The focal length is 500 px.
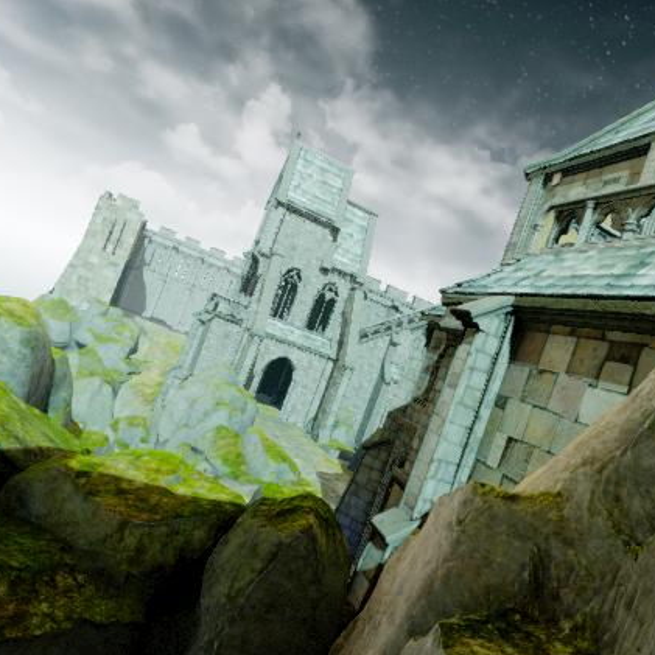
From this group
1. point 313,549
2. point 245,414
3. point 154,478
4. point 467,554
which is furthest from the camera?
point 245,414

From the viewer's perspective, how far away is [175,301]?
71086mm

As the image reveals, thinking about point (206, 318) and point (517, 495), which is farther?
point (206, 318)

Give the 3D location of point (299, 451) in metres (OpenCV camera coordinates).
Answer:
(-1.62, 7.57, 30.48)

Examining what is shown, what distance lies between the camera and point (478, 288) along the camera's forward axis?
10.4 metres

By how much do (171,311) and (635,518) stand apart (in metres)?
71.9

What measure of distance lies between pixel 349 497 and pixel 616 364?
11407 millimetres

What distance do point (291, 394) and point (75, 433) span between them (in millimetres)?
25195

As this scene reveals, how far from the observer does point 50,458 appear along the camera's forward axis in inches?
266

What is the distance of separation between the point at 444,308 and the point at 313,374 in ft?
78.6

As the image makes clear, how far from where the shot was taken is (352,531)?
16269 millimetres

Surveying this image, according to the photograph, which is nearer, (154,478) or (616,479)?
(616,479)

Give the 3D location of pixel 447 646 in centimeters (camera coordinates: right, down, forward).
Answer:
(68, 178, 277)

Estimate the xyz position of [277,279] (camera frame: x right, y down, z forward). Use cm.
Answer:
(-349, -346, 3602)

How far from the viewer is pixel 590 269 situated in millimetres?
8343

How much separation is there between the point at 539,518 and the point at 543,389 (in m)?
4.94

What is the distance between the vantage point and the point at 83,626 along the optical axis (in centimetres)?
484

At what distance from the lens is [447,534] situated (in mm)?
3987

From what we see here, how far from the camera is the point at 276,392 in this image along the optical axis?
45975 mm

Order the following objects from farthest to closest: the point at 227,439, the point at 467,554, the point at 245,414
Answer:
the point at 245,414
the point at 227,439
the point at 467,554

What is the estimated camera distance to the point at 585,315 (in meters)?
7.40

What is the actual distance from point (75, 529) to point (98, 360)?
37554 mm

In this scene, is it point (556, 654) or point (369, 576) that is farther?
point (369, 576)
